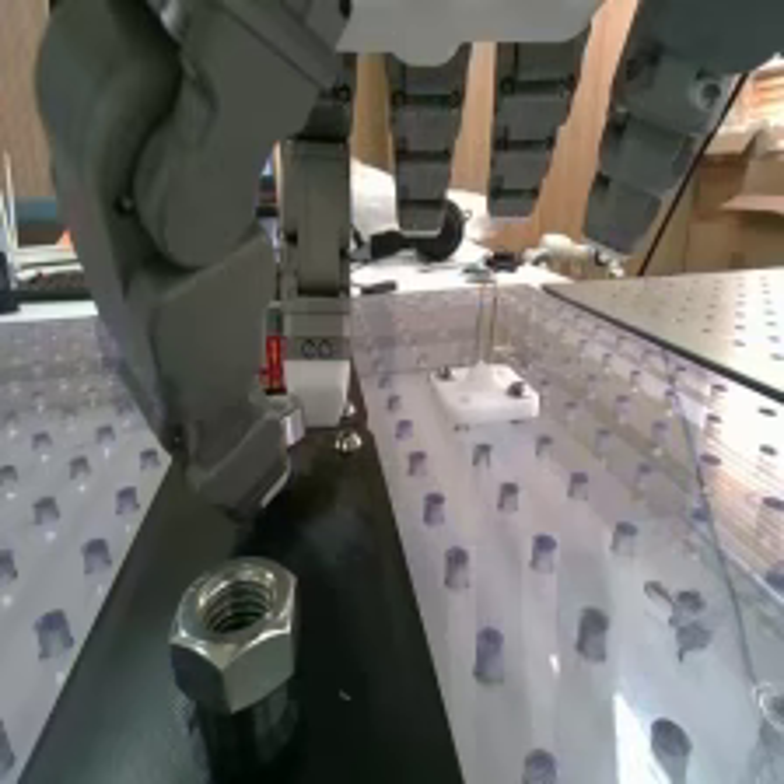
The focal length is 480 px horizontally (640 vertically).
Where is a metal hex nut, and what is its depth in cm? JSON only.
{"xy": [232, 642], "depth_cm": 7.1}
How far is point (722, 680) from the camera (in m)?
0.094
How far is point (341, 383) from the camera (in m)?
0.168
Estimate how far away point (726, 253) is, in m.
2.602
